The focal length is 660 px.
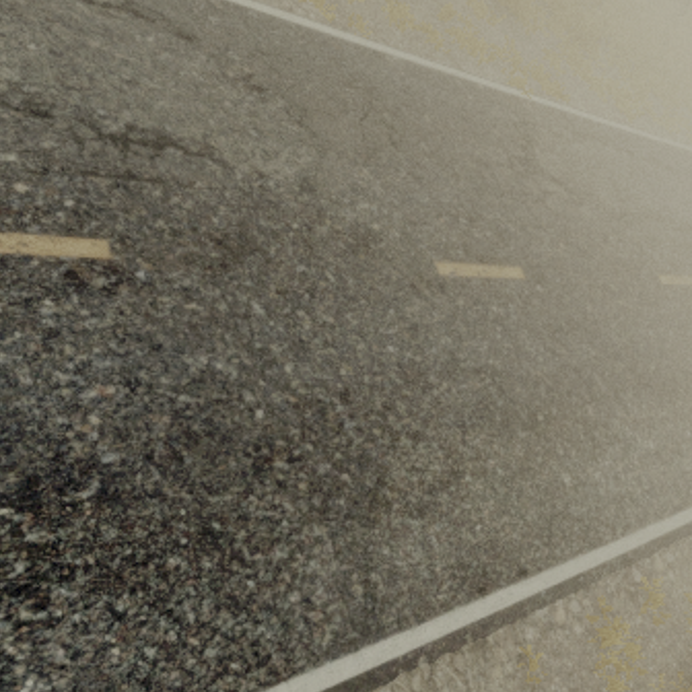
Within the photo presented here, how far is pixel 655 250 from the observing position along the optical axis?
494 inches

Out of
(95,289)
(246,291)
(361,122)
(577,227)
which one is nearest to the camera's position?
(95,289)

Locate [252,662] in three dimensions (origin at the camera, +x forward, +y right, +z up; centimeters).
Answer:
(458, -70, -230)

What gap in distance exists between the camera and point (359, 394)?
6322 mm

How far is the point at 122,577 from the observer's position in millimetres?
4197

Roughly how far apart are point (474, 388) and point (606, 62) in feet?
39.4

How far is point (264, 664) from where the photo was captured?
464 cm

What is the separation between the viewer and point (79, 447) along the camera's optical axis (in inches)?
171

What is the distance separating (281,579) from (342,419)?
5.36ft

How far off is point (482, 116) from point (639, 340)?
4.15 meters

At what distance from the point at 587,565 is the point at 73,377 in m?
6.02

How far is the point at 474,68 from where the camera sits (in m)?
11.7

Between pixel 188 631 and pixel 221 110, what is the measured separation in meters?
5.04

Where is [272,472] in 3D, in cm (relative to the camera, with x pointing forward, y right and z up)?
(533, -63, -105)

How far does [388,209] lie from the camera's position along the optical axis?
7910 mm

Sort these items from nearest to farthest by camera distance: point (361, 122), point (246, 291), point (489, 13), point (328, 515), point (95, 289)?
point (95, 289) → point (328, 515) → point (246, 291) → point (361, 122) → point (489, 13)

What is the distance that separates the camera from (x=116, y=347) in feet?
15.9

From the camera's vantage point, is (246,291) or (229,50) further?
(229,50)

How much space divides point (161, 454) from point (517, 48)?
11.6 meters

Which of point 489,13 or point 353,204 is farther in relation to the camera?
point 489,13

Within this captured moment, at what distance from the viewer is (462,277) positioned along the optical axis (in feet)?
27.1

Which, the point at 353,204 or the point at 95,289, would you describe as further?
the point at 353,204

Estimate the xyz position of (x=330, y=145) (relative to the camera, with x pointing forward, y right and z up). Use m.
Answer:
(7.76, -0.23, 2.27)
